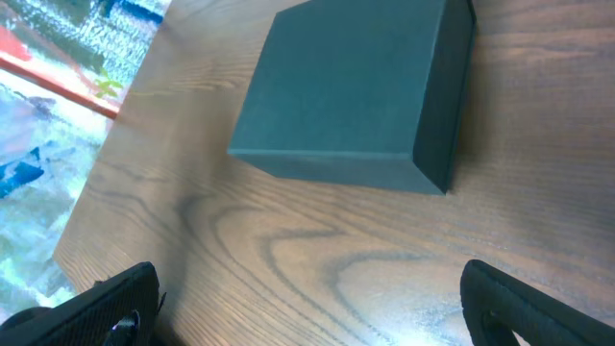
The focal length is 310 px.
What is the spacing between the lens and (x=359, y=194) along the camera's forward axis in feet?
1.023

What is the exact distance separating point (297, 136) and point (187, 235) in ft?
0.933

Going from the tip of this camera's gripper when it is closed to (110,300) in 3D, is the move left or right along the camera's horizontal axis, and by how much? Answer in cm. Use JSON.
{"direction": "left", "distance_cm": 4.8}

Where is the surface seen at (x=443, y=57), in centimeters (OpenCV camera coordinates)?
(10.3, -8.5, 23.0)

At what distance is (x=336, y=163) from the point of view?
0.253m

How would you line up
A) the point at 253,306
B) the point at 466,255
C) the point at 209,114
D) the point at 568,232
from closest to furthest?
the point at 568,232, the point at 466,255, the point at 253,306, the point at 209,114

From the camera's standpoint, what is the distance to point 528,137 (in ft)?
0.784

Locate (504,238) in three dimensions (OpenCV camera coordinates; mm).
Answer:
(146, 49, 226)

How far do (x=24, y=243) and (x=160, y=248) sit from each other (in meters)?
0.557

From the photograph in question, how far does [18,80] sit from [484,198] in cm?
99.6

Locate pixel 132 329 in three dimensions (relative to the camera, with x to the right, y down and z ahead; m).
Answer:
(-0.048, 0.044, 0.086)

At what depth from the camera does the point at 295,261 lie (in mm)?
331

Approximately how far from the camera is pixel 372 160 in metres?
0.219

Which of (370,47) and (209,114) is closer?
(370,47)

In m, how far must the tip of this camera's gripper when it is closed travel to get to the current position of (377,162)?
0.142

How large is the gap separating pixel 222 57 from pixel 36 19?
54.3cm

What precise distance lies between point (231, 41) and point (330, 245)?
45.7 centimetres

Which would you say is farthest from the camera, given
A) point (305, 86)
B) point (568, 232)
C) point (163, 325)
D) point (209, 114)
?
point (209, 114)

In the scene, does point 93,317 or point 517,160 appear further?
point 517,160

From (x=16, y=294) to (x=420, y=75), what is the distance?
1.071 m

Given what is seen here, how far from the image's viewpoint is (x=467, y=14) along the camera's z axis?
0.274 meters

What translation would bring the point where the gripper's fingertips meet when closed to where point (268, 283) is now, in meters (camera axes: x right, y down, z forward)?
(-0.039, 0.088, 0.248)

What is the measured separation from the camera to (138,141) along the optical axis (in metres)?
0.695

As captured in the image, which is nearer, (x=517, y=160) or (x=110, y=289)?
(x=110, y=289)

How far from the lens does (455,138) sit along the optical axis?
260 mm

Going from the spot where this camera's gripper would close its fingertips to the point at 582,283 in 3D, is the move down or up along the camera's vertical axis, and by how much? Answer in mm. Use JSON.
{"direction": "down", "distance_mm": 35}

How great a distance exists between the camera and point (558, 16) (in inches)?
10.07
